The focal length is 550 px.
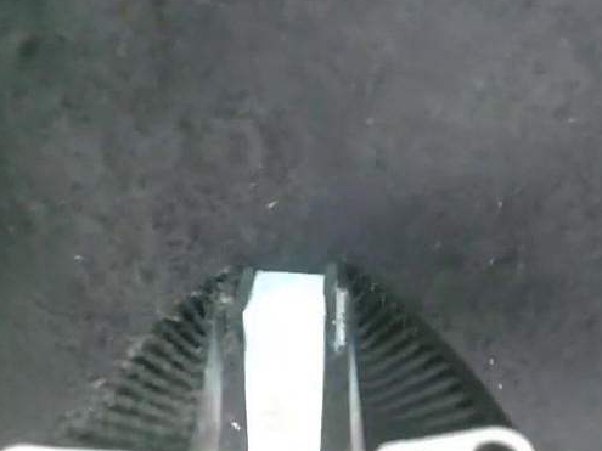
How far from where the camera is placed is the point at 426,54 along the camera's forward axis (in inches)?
3.95

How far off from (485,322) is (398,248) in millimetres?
29

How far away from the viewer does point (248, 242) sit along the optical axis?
0.122m

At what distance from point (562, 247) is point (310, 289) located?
5.5 centimetres

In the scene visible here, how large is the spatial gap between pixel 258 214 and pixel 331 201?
0.016 metres

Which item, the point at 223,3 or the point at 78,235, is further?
the point at 78,235

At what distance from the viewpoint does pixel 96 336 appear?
5.37 inches

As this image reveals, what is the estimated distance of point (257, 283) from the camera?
0.394ft

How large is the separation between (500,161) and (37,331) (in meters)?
0.114

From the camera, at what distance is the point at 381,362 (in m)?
0.101

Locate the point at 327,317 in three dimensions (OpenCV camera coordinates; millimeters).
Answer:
(6, 20, 118)

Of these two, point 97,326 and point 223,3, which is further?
point 97,326

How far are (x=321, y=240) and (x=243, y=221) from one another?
1.7 centimetres

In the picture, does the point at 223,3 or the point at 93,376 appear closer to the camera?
the point at 223,3

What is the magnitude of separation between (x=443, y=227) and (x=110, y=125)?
0.072 meters

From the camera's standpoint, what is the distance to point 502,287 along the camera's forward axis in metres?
0.123

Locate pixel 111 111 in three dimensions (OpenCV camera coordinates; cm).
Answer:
(-3.7, -2.3, 11.0)

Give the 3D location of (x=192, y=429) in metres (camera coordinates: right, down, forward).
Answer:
(-0.017, 0.032, 0.089)

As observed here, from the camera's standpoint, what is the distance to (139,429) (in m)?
0.088

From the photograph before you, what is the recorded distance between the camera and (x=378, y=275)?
12.4cm

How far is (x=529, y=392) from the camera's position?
0.136 meters
